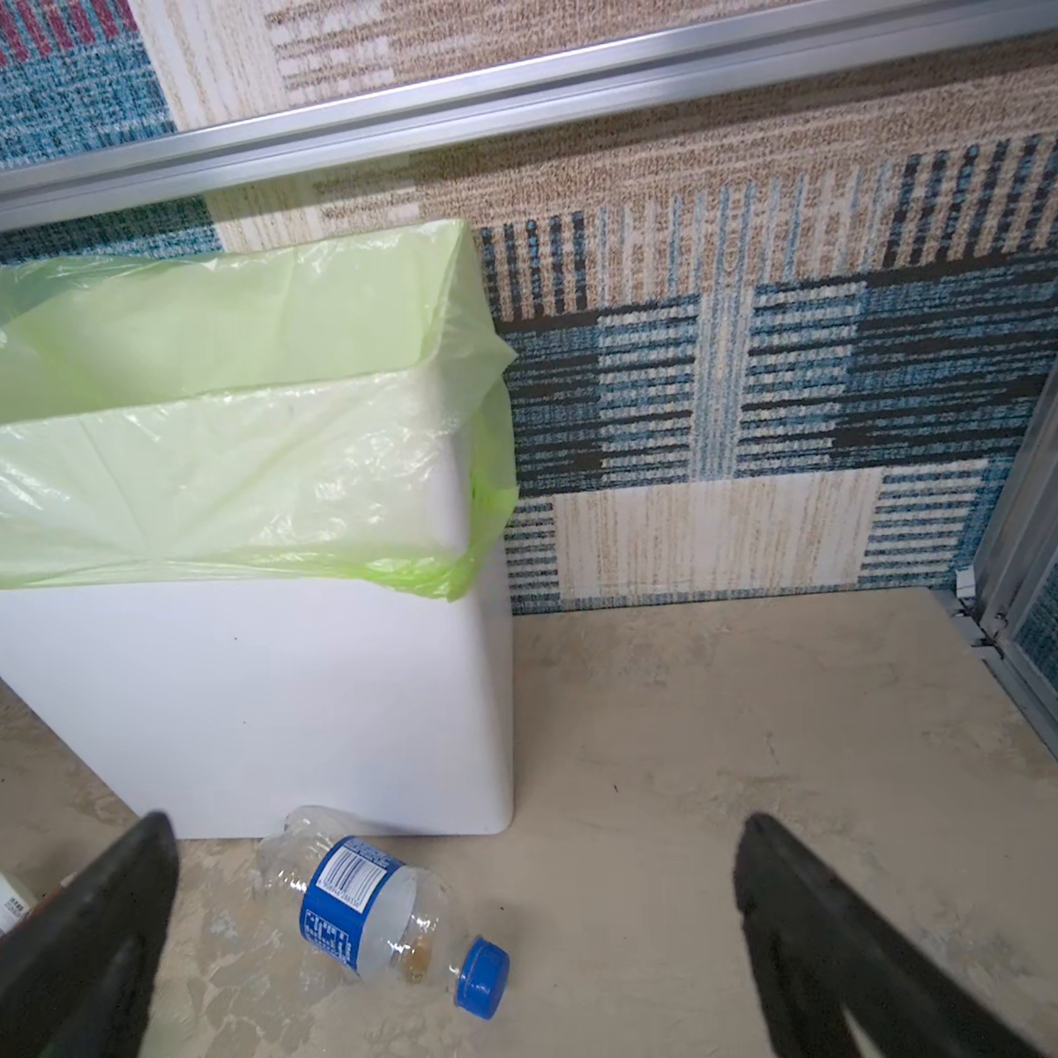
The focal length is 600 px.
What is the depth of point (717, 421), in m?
0.45
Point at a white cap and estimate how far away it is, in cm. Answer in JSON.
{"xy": [6, 897], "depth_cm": 37.5}
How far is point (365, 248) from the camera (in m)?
0.38
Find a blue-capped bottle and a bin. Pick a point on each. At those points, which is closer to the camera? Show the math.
Blue-capped bottle: pixel (371, 909), depth ≈ 32.4 cm
Bin: pixel (182, 482), depth ≈ 23.0 cm
Comparison: 23.0 < 32.4
Closer to the camera: bin
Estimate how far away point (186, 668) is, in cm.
30.3
